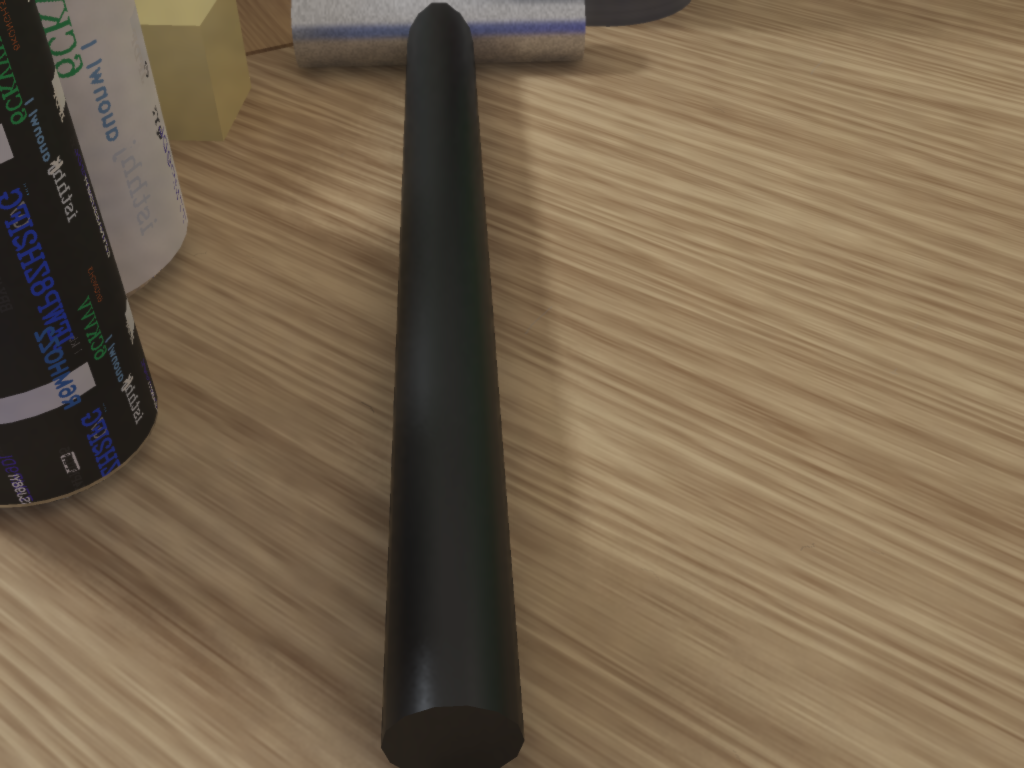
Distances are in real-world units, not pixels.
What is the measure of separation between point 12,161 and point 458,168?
5.47 inches

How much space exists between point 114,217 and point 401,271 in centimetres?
7.7

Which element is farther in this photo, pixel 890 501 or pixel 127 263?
pixel 127 263

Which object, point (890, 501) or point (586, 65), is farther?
point (586, 65)

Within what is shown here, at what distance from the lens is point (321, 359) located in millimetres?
277

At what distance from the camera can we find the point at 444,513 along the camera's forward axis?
8.02 inches

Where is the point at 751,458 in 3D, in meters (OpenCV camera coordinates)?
(0.058, 0.018, 0.250)

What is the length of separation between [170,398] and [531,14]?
8.36 inches

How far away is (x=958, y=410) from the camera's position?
263 mm

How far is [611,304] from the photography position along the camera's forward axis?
0.295m

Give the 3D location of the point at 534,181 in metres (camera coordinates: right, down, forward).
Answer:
(0.007, -0.067, 0.344)

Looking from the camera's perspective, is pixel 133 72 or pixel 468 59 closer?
pixel 133 72

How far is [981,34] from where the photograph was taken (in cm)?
43.1

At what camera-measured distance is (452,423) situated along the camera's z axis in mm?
223

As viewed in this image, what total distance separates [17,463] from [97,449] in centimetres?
1.7

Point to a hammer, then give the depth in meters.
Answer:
[445, 372], 0.235 meters

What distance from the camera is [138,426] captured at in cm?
24.4

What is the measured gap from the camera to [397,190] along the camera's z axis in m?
0.340
